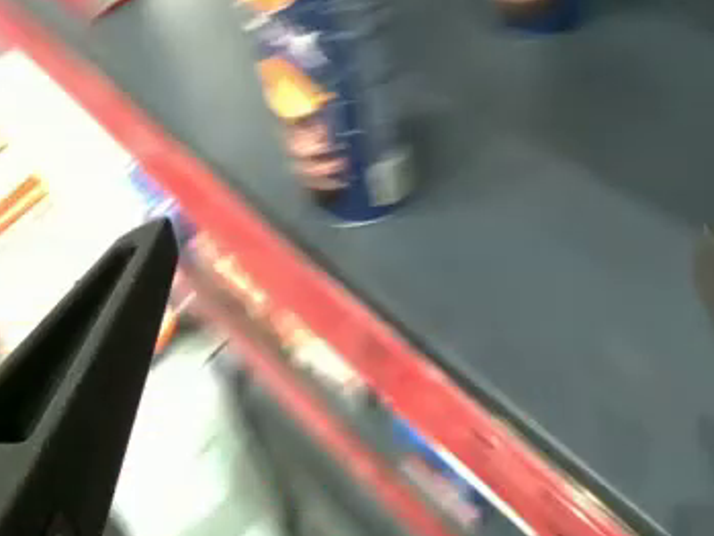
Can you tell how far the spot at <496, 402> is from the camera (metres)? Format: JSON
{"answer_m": 0.303}
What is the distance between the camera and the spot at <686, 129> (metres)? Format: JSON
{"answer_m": 0.361}
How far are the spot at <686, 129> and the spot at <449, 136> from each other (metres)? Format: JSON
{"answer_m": 0.132}
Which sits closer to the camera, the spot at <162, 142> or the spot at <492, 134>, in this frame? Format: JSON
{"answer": "spot at <492, 134>"}
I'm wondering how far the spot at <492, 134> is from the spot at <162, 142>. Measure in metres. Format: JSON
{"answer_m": 0.218}
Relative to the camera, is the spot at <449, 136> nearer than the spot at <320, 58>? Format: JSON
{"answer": false}
